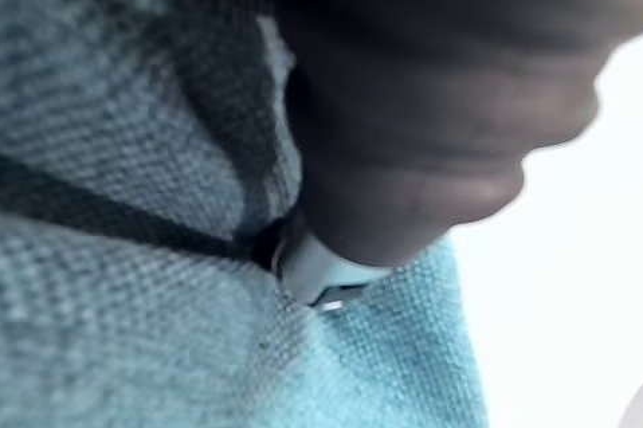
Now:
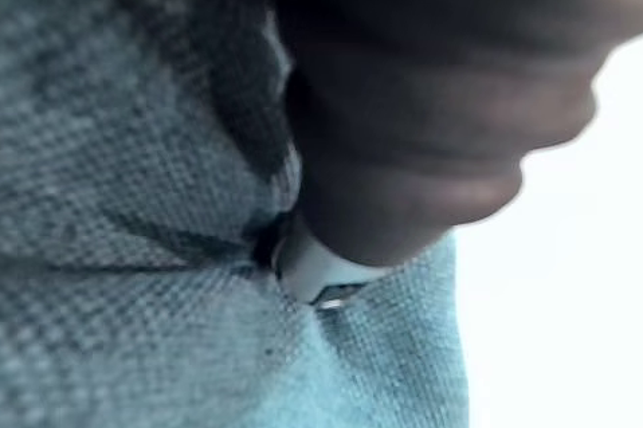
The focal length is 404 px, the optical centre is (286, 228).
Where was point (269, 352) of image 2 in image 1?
moved
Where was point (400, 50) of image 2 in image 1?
on the gripper
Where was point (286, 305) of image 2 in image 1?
moved
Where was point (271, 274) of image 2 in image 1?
moved
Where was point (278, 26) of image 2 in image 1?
on the gripper
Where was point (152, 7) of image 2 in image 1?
moved
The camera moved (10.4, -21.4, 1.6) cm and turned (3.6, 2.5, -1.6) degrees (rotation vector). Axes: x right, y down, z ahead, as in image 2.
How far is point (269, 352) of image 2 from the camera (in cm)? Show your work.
Same point in image 1: it moved, so can't triangulate
Depth by eye ~ 10.3 cm
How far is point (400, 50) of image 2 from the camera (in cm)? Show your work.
Same point in image 1: it moves with the camera, so can't triangulate
Depth by eye ~ 5.0 cm
